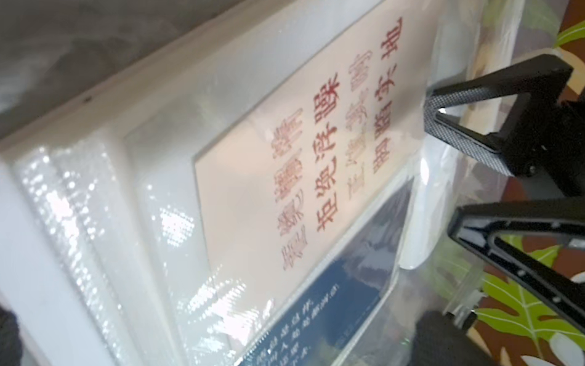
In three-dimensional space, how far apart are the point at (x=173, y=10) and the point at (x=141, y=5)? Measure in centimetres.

0.9

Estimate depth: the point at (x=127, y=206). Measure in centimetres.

10.0

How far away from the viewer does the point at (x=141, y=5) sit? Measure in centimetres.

8.5

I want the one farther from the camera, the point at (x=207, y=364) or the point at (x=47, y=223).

point at (x=207, y=364)

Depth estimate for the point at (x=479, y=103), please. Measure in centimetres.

26.8

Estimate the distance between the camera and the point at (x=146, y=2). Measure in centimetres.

8.6

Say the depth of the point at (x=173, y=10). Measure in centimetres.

9.3

